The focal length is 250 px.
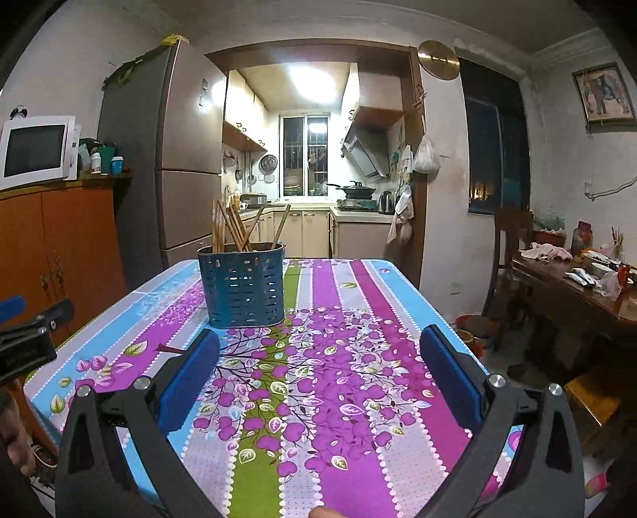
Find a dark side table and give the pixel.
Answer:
(577, 287)

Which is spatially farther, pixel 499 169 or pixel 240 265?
pixel 499 169

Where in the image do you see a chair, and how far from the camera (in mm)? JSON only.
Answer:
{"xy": [510, 247], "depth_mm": 1518}

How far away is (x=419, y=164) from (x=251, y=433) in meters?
1.597

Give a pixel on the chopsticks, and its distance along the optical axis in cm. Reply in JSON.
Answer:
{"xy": [231, 229], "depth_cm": 44.6}

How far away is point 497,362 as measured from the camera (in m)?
1.197

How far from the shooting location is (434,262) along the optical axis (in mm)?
1608

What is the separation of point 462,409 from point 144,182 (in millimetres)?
1226

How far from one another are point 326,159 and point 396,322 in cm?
366.5

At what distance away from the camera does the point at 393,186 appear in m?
2.152

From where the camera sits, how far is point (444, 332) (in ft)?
1.315

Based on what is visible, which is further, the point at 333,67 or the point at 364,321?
the point at 333,67

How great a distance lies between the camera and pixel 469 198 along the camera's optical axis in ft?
4.923

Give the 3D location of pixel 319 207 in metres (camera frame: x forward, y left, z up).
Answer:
(3.266, 0.016, 0.763)

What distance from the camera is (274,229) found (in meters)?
3.278

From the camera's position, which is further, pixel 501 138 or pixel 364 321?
pixel 501 138

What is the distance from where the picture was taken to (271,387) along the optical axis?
284 mm

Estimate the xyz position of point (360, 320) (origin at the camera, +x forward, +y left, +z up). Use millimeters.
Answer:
(455, -76, -110)

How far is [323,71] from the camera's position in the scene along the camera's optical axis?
79.83 inches

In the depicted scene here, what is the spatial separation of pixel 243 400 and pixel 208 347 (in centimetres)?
20.9
